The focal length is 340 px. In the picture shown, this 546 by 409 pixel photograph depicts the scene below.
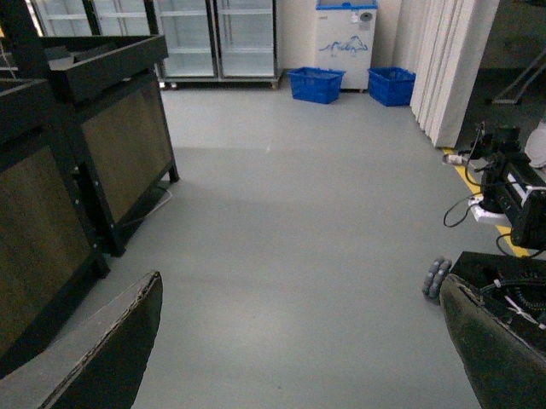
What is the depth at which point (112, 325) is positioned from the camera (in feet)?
0.243

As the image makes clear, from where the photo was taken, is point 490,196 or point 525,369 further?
point 490,196

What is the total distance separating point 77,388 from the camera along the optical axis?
6.3 centimetres

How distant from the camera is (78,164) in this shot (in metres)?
1.044

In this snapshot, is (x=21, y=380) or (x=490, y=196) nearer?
(x=21, y=380)

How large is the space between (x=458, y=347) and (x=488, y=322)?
1.5cm

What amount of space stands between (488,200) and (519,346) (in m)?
0.944

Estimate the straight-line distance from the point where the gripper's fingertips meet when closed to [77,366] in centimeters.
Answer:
5.9

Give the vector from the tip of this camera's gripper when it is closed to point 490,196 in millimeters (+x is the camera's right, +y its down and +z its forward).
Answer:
(546, -54, 756)

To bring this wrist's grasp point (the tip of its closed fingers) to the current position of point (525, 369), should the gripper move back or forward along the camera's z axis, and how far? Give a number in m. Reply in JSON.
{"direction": "back", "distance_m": 0.030}

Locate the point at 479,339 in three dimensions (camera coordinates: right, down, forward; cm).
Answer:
(5.1, 3.2, 8.3)

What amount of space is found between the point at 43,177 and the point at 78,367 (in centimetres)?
105.1

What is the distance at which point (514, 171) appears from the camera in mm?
773

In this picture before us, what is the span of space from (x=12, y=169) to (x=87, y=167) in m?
0.237

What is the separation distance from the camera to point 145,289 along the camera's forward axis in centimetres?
8.7

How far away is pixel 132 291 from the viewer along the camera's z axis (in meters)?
0.085

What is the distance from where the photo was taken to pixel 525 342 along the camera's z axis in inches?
2.77

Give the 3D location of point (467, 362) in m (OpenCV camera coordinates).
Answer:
(0.051, 0.040, 0.087)

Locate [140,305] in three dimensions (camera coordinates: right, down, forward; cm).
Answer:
(-3.3, 2.4, 8.3)

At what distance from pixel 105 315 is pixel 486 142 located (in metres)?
1.062

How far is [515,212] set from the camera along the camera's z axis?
73.1 cm

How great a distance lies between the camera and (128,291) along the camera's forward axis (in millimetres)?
86

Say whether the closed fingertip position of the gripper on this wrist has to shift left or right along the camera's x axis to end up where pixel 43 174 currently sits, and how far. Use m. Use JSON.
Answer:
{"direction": "left", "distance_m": 0.637}

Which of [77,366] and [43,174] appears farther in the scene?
[43,174]
